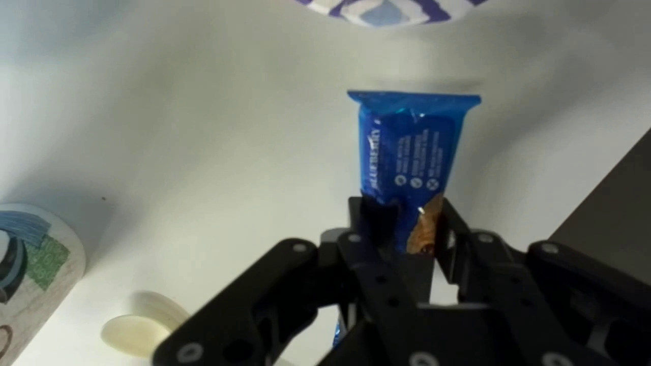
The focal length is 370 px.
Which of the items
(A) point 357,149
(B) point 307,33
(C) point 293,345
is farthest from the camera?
(C) point 293,345

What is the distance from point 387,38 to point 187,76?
9.2 cm

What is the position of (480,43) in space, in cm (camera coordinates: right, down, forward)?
(6.7, -6.2, 16.4)

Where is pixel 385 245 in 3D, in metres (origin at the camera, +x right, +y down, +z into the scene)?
(0.024, 0.025, 0.155)

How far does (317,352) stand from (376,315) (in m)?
0.18

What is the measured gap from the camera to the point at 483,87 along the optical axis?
6.75 inches

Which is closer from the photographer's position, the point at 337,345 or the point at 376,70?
the point at 337,345

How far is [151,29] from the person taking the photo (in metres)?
0.16

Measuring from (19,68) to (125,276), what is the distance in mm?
121

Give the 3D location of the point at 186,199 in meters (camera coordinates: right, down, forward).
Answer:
(-0.075, 0.008, 0.198)

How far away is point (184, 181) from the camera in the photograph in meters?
0.19

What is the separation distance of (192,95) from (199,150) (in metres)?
0.03

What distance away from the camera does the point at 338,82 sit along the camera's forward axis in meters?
0.17

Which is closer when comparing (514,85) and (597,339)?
(597,339)

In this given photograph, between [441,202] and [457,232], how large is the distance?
0.02 metres

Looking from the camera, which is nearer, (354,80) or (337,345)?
(337,345)

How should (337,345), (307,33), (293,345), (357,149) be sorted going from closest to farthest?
(337,345), (307,33), (357,149), (293,345)

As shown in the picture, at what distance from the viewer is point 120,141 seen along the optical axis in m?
0.19

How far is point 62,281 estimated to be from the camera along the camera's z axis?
0.634 feet

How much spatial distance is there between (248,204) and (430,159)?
0.332 ft

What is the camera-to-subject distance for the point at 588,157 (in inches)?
7.26

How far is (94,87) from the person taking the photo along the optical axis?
0.576 ft

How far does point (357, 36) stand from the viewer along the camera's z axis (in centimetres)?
16.4
